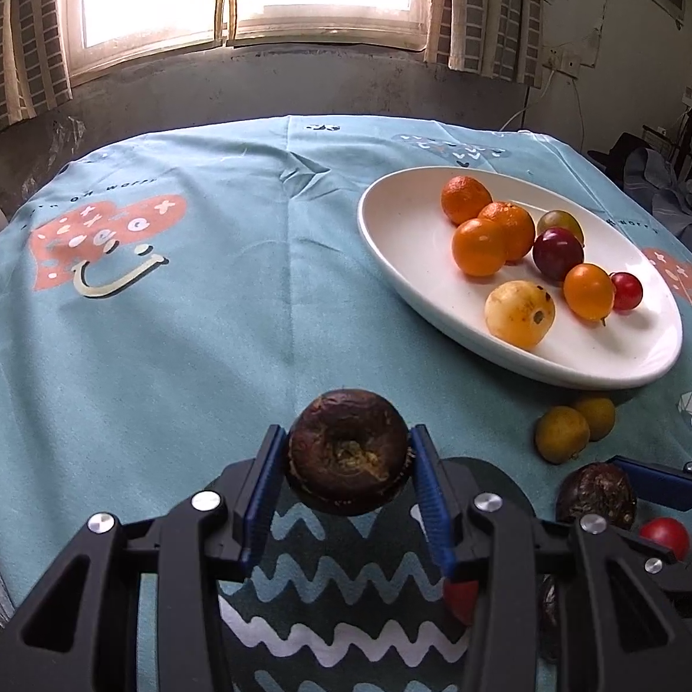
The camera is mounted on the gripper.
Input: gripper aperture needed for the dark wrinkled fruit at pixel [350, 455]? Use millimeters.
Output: Approximately 38 millimetres.
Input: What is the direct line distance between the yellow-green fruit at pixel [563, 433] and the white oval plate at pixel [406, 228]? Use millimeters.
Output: Approximately 181 millimetres.
